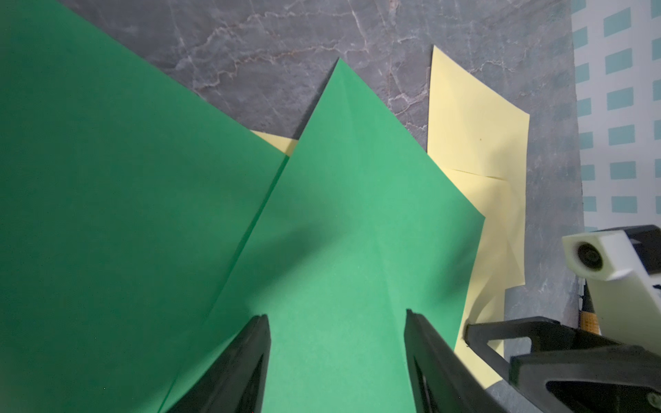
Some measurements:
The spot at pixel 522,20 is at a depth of 27.5 centimetres.
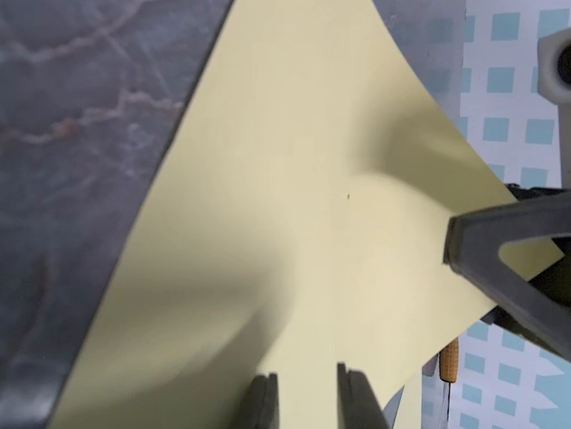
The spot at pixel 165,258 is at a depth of 6.7 centimetres.
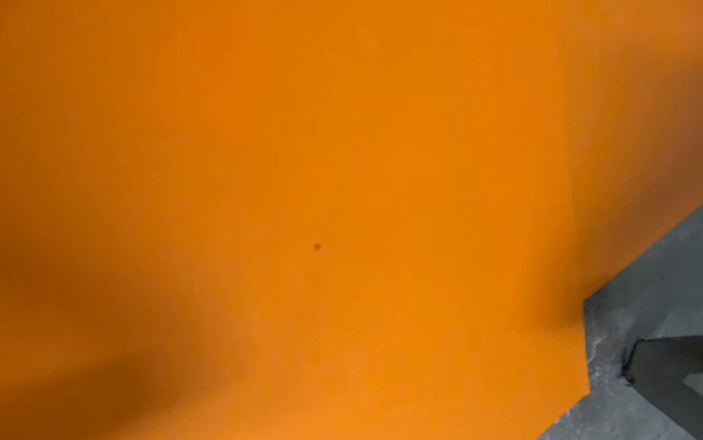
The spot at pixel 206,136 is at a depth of 11.4 centimetres.
